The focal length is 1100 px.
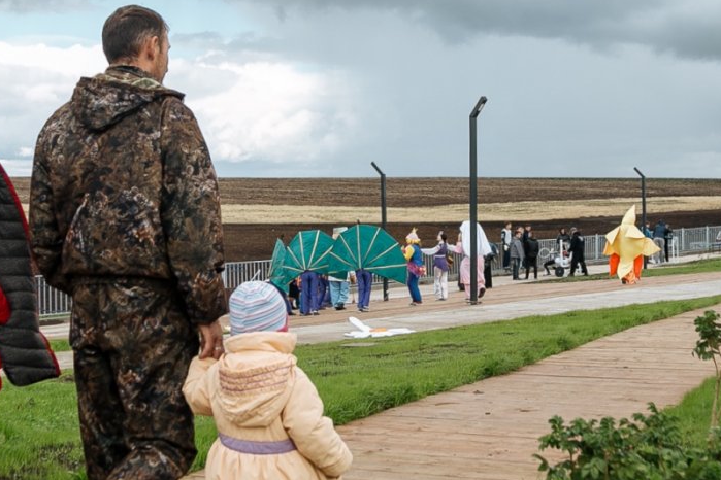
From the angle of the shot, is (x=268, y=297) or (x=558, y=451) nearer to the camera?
(x=268, y=297)

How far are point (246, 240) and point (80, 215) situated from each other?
53.2 meters

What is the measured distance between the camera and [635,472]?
159 inches

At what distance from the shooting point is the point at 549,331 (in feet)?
47.3

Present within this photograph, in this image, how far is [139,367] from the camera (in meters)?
3.85

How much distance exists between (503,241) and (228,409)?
3481cm

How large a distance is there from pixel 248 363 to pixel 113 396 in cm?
59

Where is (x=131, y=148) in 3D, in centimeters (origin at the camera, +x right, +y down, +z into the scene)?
(-79, -32, 385)

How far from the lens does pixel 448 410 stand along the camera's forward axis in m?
8.27

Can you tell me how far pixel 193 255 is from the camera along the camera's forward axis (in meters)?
3.79

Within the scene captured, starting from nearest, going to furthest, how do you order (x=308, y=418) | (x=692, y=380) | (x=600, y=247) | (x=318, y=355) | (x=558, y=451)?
(x=308, y=418)
(x=558, y=451)
(x=692, y=380)
(x=318, y=355)
(x=600, y=247)

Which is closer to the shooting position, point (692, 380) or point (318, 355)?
point (692, 380)

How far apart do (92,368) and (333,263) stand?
64.3 feet

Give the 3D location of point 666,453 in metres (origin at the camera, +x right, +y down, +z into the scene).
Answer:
(1.15, 0.80, 4.14)

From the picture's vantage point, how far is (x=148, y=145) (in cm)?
386

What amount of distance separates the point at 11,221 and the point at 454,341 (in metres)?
10.4

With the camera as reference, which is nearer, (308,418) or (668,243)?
(308,418)

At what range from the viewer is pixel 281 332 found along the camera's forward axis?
12.7ft

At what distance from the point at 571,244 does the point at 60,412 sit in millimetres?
28188

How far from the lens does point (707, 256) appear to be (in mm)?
44015

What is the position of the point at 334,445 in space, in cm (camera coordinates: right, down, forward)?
(-8, 68, 373)

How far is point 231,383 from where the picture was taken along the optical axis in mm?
3717

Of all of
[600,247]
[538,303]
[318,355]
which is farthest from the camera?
[600,247]
